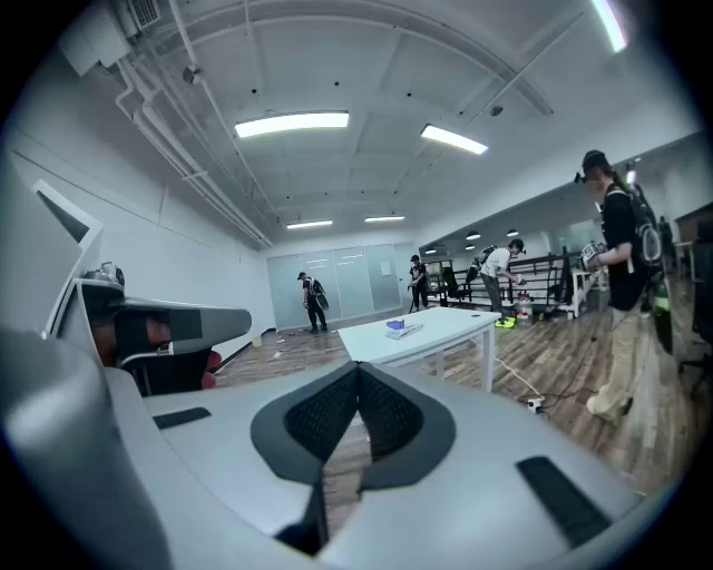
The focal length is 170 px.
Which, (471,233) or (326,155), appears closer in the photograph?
(326,155)

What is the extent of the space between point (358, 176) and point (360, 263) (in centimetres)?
271.5

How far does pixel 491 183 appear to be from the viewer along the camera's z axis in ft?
8.84

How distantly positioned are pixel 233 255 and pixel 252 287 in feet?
3.44

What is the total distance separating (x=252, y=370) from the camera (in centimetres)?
215.4

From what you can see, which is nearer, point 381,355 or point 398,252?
point 381,355

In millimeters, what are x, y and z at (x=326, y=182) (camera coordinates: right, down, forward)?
(-798, -2506, 3852)

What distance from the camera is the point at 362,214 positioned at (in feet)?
18.65

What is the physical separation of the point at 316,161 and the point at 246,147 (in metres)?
1.39

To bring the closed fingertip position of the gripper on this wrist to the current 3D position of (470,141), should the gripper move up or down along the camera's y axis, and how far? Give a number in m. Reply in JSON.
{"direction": "up", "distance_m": 2.006}

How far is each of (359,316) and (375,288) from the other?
43.02 inches

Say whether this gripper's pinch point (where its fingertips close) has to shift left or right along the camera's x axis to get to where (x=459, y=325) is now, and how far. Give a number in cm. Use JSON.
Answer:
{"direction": "right", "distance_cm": 54.5}

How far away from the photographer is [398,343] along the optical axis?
0.75 metres

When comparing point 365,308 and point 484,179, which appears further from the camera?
point 365,308

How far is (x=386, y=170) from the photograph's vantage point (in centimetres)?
367.3

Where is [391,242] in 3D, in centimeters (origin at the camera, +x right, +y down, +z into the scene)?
(117.5, -139.9, 586.3)

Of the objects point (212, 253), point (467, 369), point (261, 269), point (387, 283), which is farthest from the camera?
point (387, 283)

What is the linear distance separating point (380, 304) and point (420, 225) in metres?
3.13

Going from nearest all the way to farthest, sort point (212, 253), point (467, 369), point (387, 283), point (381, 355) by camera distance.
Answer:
point (381, 355) → point (467, 369) → point (212, 253) → point (387, 283)

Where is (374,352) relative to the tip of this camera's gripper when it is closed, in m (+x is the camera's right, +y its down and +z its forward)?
(0.076, 0.252, 0.581)

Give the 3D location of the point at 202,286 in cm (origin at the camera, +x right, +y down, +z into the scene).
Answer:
(-259.2, 9.0, 219.9)

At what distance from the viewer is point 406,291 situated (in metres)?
5.86

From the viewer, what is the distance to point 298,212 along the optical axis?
483.2cm

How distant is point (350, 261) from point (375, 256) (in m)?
0.91

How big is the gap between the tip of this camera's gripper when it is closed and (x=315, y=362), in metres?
2.58

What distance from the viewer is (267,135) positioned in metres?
2.11

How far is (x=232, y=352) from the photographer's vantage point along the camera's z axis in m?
2.67
